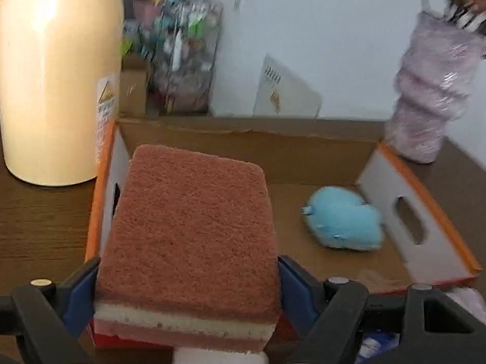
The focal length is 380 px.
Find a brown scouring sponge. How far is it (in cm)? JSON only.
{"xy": [189, 236], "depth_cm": 13.9}
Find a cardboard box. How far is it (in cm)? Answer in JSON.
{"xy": [425, 231], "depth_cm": 35.2}
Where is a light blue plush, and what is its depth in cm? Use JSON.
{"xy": [342, 218], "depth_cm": 36.5}
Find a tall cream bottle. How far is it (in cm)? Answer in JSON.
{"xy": [58, 47], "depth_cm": 32.5}
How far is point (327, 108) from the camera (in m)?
1.157
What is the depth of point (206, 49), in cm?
201.7
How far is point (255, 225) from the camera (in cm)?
14.9
